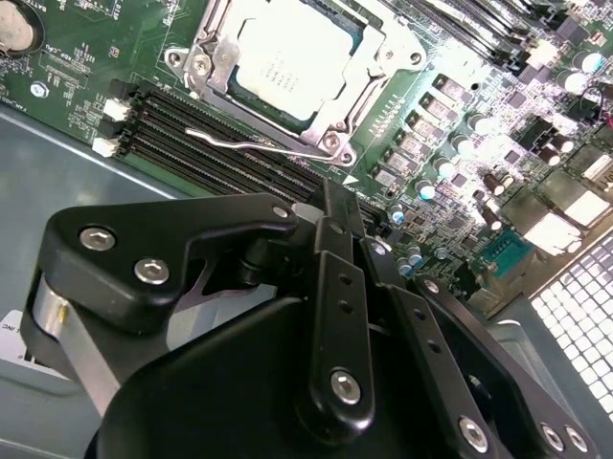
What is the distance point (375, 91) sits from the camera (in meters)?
0.18

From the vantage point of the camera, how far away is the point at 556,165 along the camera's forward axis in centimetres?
19.8

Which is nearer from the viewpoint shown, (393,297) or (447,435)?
(447,435)

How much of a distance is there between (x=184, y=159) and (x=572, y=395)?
211mm

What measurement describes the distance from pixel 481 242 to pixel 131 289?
208 millimetres

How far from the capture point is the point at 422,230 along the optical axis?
0.727ft

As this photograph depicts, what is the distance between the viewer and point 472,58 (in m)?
0.17

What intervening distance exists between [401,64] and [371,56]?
16mm

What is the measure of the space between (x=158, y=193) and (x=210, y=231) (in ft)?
0.41

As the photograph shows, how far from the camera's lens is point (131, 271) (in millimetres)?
71

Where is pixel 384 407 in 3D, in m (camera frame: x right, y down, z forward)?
(0.015, 0.035, 0.073)

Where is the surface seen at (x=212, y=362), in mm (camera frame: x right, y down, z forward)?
(-16, 24, 66)

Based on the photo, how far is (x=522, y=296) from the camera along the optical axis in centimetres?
20.4

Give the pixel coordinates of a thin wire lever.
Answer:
(233,145)

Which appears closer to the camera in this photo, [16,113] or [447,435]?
[447,435]

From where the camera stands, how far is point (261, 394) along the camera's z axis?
0.07 meters

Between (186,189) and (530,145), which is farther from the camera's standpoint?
(186,189)

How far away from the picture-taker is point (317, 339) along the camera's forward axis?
0.07m
